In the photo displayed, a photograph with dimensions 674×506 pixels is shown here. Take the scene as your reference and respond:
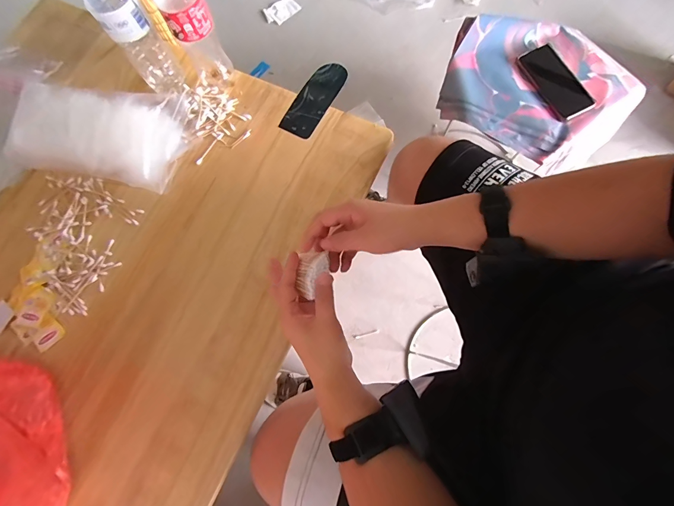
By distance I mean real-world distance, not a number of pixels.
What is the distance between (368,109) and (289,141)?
674 millimetres

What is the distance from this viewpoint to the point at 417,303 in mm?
978

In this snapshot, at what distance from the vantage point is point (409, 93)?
45.41 inches

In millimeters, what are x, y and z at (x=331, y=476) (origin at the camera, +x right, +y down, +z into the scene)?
(-6, 264, 394)

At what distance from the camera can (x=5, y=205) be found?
546 mm

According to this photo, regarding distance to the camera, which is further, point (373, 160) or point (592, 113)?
point (592, 113)

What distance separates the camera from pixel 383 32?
1.175m

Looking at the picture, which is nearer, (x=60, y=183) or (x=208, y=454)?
(x=208, y=454)

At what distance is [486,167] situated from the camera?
1.534 ft

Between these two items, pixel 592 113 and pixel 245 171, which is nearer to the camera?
pixel 245 171

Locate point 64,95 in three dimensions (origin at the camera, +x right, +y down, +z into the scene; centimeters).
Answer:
(-42.6, -24.6, 52.1)

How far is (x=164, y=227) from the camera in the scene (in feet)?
1.750

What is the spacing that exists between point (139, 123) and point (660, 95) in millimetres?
1545

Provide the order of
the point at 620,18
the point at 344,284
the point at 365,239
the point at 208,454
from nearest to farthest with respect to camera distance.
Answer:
1. the point at 365,239
2. the point at 208,454
3. the point at 344,284
4. the point at 620,18

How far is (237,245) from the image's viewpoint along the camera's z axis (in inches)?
20.61

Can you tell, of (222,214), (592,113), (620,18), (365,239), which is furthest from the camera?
(620,18)

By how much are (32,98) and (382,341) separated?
3.021 feet

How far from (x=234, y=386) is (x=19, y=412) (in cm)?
27.8

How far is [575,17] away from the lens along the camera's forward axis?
125.1 cm

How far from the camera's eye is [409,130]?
44.93 inches

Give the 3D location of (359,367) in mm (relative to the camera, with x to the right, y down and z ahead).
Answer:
(67, 335, 974)

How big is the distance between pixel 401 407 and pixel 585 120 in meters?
0.644

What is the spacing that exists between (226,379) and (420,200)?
38.4 centimetres
